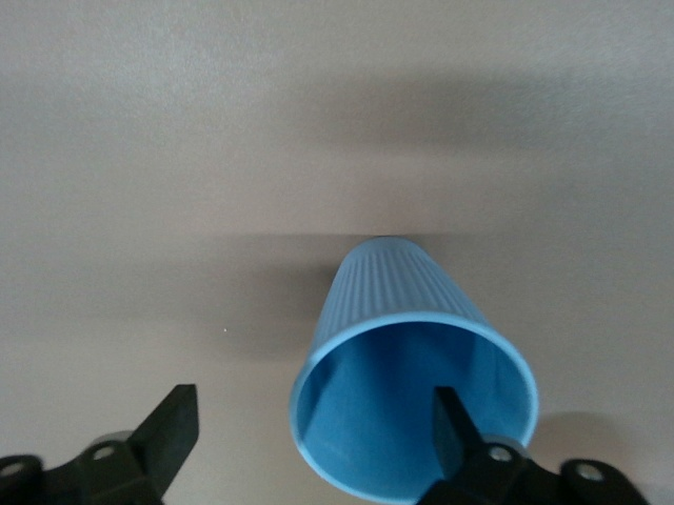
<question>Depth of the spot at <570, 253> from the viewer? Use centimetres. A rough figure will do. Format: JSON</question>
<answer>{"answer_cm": 23}</answer>
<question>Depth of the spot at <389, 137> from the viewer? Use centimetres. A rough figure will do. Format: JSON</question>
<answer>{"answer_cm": 20}</answer>
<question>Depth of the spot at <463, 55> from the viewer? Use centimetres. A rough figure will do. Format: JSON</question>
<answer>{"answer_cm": 19}</answer>
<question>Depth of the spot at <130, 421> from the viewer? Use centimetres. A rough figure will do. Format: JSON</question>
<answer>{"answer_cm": 28}</answer>
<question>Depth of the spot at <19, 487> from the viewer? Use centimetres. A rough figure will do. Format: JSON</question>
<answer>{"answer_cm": 9}</answer>
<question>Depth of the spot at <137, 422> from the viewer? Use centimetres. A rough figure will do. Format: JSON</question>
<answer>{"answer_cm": 28}</answer>
